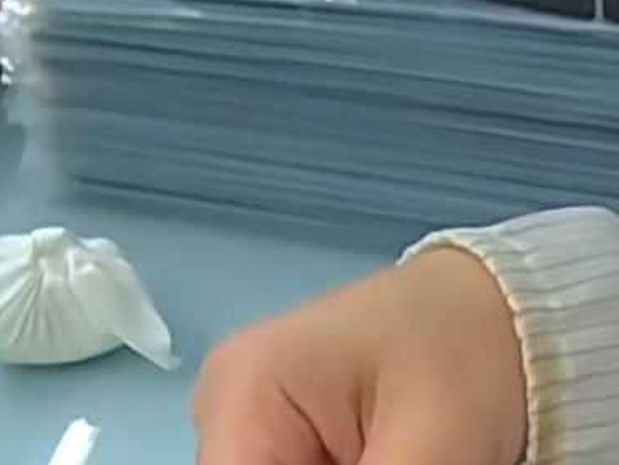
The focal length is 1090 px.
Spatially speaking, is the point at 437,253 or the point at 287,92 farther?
the point at 287,92

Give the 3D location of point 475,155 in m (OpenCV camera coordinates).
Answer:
(0.060, -0.028, 0.399)

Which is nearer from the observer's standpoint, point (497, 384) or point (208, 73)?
point (497, 384)

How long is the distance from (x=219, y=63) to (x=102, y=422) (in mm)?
138

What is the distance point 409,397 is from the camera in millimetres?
223

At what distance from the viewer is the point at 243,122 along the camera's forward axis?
41.5 centimetres

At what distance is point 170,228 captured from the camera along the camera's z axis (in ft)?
1.490

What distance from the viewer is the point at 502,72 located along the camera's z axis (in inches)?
14.81

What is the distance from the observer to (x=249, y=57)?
0.397 m

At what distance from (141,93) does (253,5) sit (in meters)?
0.059

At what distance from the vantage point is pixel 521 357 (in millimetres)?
232

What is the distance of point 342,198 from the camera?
1.383 ft

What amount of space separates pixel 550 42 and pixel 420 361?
179mm

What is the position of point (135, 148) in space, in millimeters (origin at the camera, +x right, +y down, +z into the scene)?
(-69, -33, 430)

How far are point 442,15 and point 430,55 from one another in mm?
14

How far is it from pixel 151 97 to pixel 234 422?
0.728ft

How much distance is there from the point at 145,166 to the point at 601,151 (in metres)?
0.175

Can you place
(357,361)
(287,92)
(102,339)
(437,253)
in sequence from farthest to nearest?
(287,92)
(102,339)
(437,253)
(357,361)

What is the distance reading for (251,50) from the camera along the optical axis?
395mm

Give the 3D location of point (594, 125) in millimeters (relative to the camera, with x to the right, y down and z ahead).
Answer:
(100, -37, 384)

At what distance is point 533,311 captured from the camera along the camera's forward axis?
9.16 inches

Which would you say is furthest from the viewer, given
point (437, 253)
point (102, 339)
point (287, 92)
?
point (287, 92)
